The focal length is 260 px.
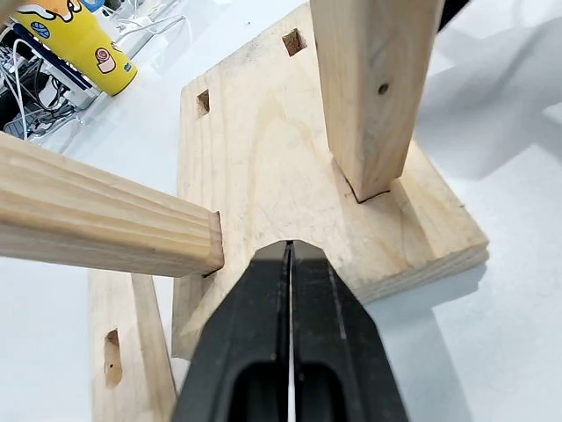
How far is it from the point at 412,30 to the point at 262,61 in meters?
0.15

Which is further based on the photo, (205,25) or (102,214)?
(205,25)

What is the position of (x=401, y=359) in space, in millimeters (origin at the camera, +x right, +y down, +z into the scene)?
(42, 47, 96)

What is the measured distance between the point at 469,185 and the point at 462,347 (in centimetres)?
6.5

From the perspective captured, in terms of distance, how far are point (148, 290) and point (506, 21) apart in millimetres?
254

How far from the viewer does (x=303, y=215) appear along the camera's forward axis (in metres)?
0.11

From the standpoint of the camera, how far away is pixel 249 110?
0.16m

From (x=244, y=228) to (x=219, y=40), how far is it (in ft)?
1.06

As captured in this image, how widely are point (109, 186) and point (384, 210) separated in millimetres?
97

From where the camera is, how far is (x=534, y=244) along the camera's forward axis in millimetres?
94

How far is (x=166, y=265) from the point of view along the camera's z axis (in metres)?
0.10

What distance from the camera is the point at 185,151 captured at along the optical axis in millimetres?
174

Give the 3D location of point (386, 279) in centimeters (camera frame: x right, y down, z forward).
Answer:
(3.3, 1.6, 8.8)

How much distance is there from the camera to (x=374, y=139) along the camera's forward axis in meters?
0.07

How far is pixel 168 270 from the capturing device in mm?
107

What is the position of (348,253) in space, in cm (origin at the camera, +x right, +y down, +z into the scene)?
(2.2, 0.8, 9.4)

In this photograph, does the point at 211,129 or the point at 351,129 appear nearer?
the point at 351,129

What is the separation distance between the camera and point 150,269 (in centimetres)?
10.3

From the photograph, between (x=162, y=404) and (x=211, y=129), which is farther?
(x=211, y=129)

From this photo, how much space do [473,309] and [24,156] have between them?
14.8cm

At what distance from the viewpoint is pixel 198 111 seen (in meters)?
0.19

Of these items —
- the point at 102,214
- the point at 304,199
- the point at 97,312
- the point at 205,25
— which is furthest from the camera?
the point at 205,25

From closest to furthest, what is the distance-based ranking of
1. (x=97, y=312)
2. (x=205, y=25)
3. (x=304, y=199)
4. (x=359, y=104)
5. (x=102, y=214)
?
(x=359, y=104)
(x=102, y=214)
(x=304, y=199)
(x=97, y=312)
(x=205, y=25)
